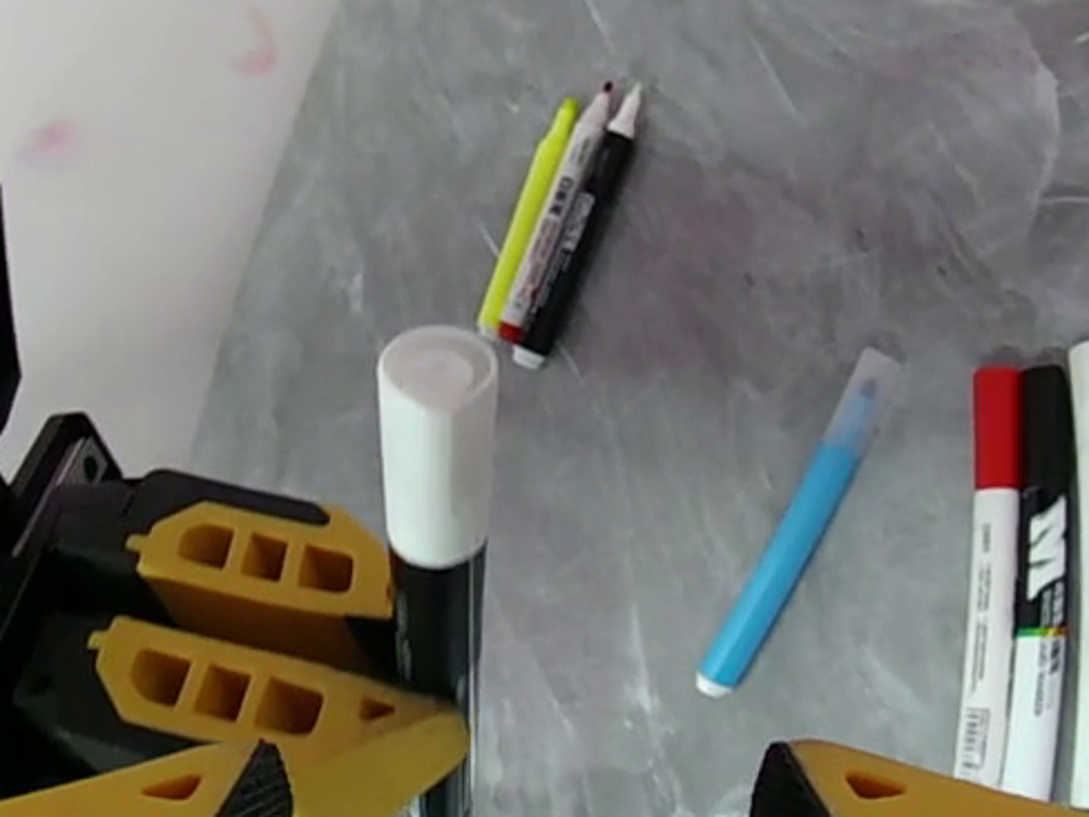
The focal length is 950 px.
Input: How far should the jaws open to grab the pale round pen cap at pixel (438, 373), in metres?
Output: 0.014 metres
